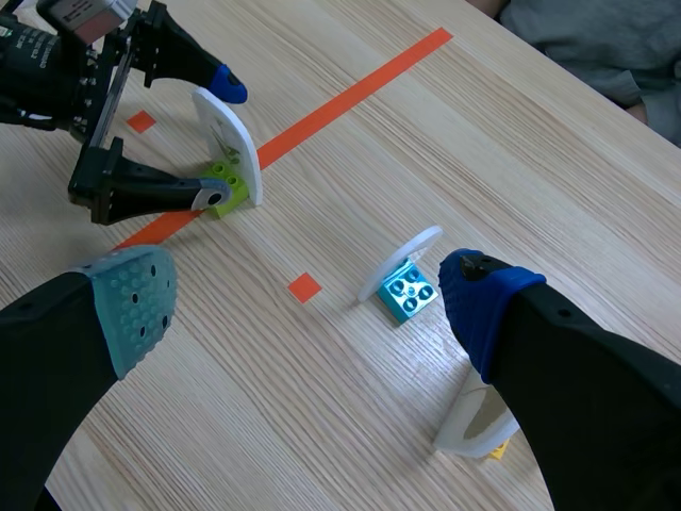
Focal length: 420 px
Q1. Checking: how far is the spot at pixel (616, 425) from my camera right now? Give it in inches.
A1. 2.7 in.

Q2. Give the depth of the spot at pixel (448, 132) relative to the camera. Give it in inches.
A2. 16.2 in.

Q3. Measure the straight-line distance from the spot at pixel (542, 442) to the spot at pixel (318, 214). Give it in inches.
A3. 11.3 in.

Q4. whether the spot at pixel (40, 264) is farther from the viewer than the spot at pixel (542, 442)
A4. Yes.

